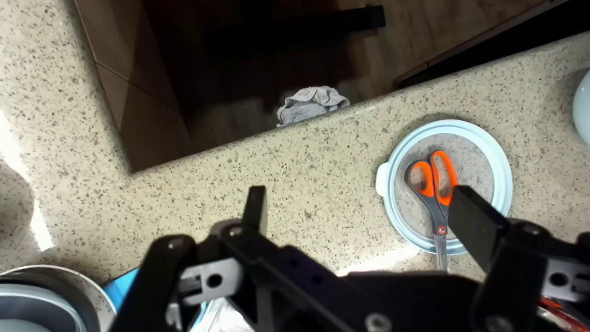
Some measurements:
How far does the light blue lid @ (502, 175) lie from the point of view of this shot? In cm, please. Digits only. 48.2
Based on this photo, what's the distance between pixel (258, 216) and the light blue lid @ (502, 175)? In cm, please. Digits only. 47.0
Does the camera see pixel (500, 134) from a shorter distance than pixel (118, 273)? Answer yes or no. No.
